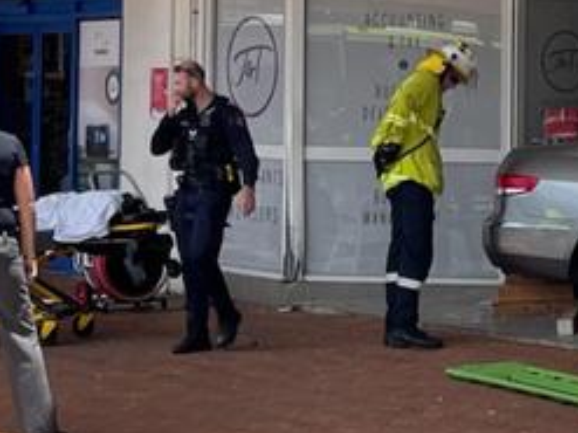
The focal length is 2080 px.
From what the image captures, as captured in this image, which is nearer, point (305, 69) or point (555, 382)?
point (555, 382)

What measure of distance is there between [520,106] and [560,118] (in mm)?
490

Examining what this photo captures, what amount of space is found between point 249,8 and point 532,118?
2.41m

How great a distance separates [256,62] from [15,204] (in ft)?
20.1

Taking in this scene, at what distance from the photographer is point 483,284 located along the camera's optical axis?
1516 centimetres

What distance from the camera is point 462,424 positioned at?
1023 centimetres

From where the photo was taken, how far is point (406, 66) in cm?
1538

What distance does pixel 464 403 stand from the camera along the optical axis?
1083cm

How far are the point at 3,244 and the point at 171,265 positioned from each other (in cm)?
506

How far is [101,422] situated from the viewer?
10666mm

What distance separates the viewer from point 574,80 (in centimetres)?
1517

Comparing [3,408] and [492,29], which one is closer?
[3,408]

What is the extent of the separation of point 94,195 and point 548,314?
3181 mm

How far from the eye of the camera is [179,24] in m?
16.4

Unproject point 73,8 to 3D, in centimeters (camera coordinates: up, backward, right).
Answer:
(182, -1819, -188)

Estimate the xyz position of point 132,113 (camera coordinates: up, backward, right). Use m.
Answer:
(0.85, -17.10, -1.29)

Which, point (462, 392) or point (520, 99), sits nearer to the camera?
point (462, 392)

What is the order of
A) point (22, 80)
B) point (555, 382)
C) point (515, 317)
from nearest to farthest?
point (555, 382), point (515, 317), point (22, 80)

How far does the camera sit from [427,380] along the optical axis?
1165 cm

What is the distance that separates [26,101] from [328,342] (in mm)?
6895

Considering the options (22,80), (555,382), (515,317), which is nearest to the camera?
(555,382)

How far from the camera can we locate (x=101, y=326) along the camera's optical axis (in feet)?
47.4

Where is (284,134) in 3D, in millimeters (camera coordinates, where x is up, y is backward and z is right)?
(611, -15481, -35)
